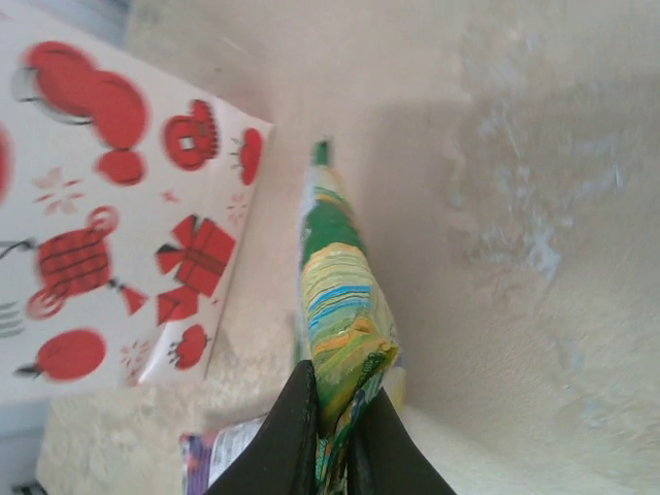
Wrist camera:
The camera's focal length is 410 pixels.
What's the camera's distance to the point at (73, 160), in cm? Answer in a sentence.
The point at (73, 160) has a depth from the camera of 20.3 cm.

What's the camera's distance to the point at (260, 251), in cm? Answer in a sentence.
The point at (260, 251) has a depth from the camera of 30.3 cm.

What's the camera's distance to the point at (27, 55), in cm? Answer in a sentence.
The point at (27, 55) has a depth from the camera of 18.2 cm.

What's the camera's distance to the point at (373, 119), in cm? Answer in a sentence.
The point at (373, 119) has a depth from the camera of 25.7 cm.

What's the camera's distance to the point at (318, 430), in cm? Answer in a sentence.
The point at (318, 430) has a depth from the camera of 7.5 cm.

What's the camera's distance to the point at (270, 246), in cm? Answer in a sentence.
The point at (270, 246) has a depth from the camera of 29.7 cm.

